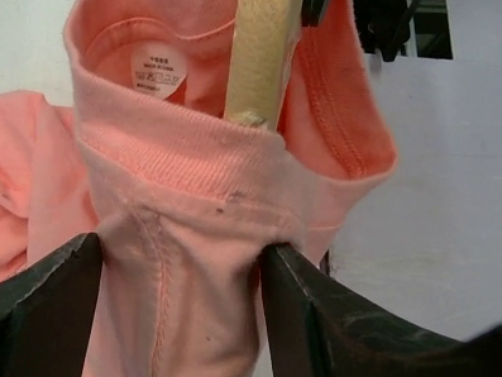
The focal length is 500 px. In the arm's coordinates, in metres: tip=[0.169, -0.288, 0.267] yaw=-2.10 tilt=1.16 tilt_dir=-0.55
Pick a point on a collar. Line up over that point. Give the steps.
Collar: at (168, 149)
Where the gripper would land: (178, 246)
Gap right in the image ≈ -0.002 m
Gap up in the image ≈ 0.020 m
Image right, in the arm's axes = (cos(yaw), sin(yaw)) = (cos(-2.10), sin(-2.10)) = (-0.505, -0.863)
Image up, in the arm's axes = (-sin(yaw), cos(yaw)) = (0.863, -0.505)
Move = gap right · image right + gap up · image up = -0.002 · (-0.505, -0.863) + 0.020 · (0.863, -0.505) = (0.018, -0.008) m
New position = tip + move = (0.169, -0.288) + (0.018, -0.008) = (0.187, -0.296) m
Distance to move = √(0.018² + (-0.008)²) = 0.01970 m
Lined up to begin with (within 0.02 m)? 0.01970 < 0.02, so yes
